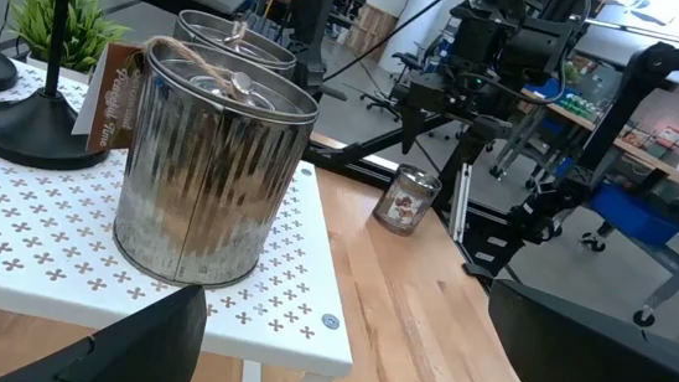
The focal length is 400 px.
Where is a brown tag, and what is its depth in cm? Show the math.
Location: (113, 127)
Edges: (111, 147), (122, 44)
Size in pixels = √((122 − 111)² + (147 − 44)²) = 104 px
True size ≈ 4.7 cm
Depth = focal length × true size / size in pixels = 400 × 4.7 / 104 = 18.1 cm
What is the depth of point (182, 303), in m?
0.092
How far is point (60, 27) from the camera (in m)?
0.205
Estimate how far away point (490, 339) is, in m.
0.507
